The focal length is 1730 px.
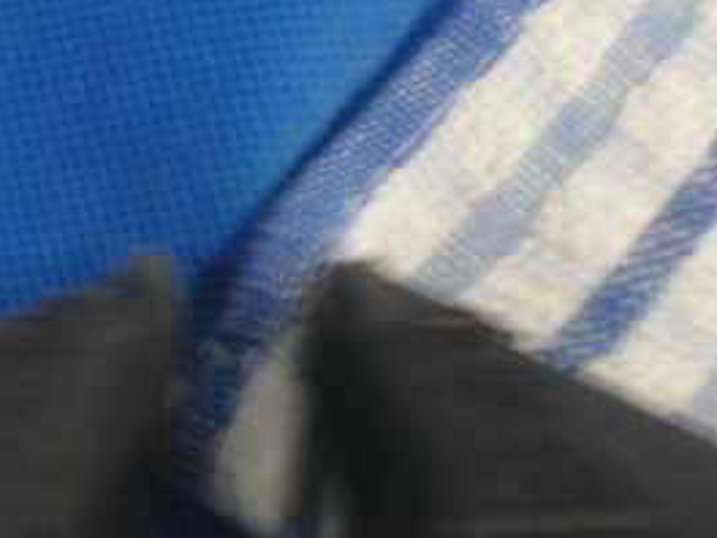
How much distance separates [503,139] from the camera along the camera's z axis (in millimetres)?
159

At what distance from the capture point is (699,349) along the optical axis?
158 millimetres

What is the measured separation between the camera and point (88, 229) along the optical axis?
152 millimetres

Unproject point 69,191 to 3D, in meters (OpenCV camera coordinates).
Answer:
(-0.024, -0.006, 0.142)

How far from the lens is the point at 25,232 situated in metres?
0.145

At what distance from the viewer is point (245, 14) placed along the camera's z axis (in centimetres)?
13.8

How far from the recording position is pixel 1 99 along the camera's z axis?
0.444 ft

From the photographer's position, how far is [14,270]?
14.7 centimetres

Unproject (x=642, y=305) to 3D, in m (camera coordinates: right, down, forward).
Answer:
(0.026, 0.003, 0.158)

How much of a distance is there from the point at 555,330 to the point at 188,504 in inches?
1.43

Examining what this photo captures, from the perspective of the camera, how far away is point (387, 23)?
0.149m

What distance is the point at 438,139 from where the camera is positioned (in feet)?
0.520

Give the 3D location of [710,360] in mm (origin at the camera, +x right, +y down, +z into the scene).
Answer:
(32, 8, 158)
